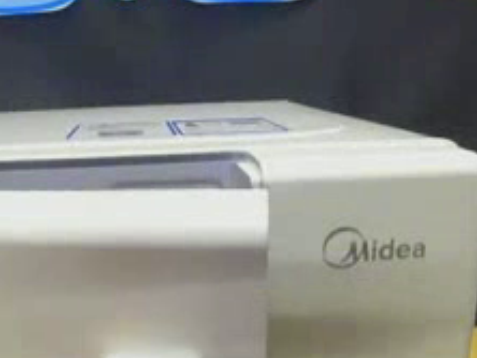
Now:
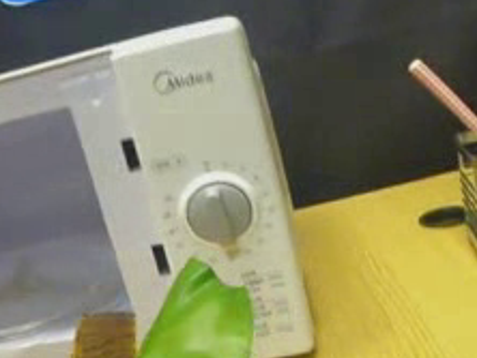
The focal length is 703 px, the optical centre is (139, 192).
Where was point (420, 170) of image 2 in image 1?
hidden
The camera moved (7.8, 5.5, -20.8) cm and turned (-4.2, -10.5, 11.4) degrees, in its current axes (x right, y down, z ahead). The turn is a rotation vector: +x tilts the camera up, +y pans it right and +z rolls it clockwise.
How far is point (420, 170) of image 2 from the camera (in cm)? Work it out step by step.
Match in image 1: hidden, so can't triangulate
Depth ~ 80.2 cm
